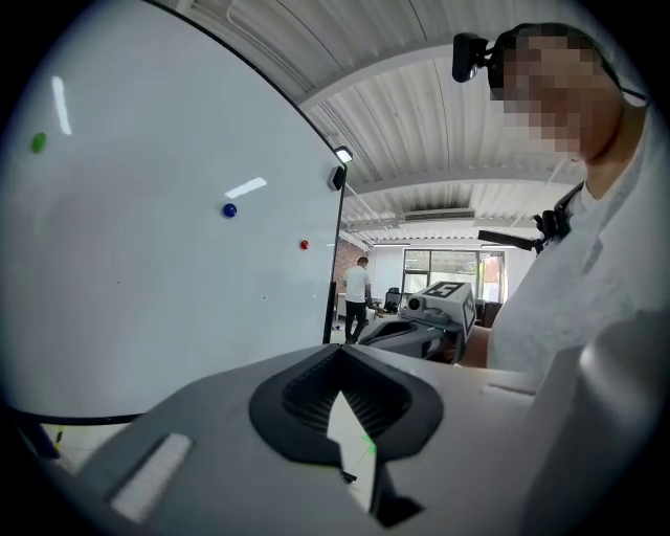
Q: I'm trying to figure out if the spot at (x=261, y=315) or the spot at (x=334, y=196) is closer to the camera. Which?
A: spot at (x=261, y=315)
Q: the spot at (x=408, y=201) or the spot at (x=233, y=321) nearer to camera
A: spot at (x=233, y=321)
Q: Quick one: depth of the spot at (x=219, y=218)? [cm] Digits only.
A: 28.9
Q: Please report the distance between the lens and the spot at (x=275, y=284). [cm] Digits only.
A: 43.8
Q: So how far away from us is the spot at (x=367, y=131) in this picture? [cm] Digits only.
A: 147.6
